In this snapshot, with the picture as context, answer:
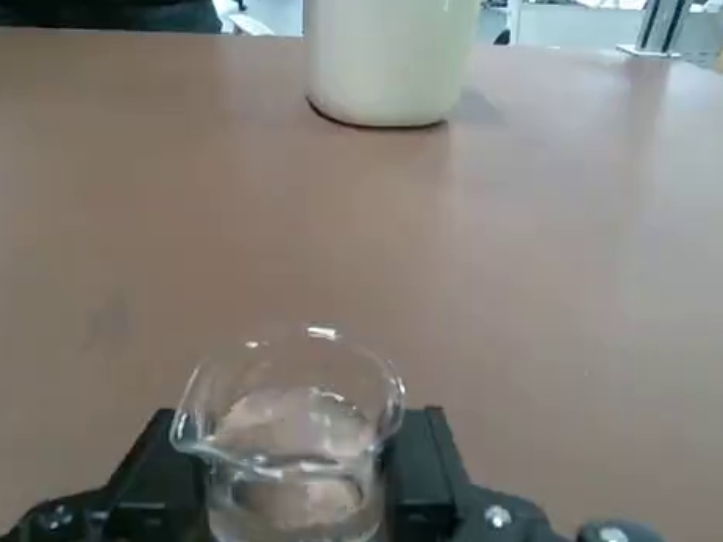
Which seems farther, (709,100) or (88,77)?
(709,100)

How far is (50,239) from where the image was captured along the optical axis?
0.949 feet

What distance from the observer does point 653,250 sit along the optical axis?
0.339 meters

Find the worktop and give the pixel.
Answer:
[584,252]

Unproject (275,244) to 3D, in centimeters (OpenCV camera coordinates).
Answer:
(-4.4, -1.4, 30.5)

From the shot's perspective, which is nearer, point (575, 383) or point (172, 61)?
point (575, 383)

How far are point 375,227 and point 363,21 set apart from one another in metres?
0.171

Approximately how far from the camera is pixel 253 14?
3861mm

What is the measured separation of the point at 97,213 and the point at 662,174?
38.0 centimetres

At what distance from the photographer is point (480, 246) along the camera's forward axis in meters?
0.326

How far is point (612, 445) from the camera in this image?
215mm

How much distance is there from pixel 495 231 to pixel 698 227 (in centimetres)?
13.3

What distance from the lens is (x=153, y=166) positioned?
372 mm

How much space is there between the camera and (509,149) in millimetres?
454

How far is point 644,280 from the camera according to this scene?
31.2 cm

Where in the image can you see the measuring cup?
[291,459]

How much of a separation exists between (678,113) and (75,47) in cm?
59.7

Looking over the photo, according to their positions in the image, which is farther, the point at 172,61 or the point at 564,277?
the point at 172,61

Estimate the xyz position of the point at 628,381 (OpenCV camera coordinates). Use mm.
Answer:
(105, 44, 244)
